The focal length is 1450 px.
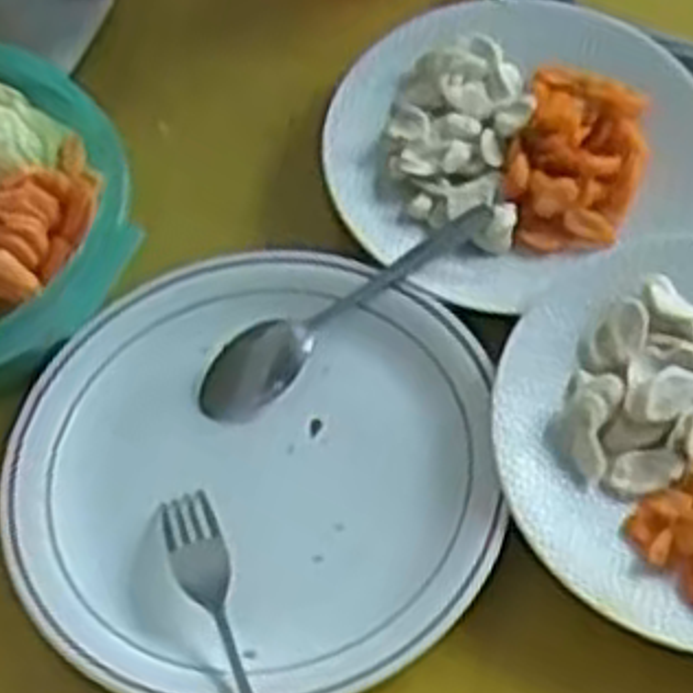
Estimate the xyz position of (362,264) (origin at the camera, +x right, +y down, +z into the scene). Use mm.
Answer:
(8, -40, 705)

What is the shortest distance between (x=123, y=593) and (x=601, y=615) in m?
0.201

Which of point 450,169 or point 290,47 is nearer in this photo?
point 450,169

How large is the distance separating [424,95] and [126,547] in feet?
0.912

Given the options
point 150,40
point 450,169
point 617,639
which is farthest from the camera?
point 150,40

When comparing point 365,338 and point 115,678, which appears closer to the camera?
point 115,678

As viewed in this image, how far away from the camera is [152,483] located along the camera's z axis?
0.661 metres

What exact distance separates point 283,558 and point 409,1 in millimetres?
358

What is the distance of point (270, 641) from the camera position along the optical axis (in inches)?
24.22

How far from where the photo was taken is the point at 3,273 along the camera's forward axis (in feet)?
2.144

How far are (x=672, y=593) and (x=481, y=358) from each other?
138 millimetres

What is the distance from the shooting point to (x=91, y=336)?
694 mm

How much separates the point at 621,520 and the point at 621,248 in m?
0.133

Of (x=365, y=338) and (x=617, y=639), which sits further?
(x=365, y=338)

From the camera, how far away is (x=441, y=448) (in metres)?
0.653

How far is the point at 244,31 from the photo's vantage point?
0.836m

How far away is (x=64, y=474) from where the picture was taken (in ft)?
2.169

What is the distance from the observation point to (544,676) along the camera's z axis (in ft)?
1.993

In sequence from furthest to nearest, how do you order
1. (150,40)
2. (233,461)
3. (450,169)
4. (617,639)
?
(150,40), (450,169), (233,461), (617,639)

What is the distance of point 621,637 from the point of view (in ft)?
1.980

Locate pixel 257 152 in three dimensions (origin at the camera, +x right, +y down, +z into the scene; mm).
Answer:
(-49, -107, 798)

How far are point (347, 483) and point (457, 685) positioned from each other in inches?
4.00

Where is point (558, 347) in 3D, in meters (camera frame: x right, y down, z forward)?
(0.098, 0.001, 0.669)
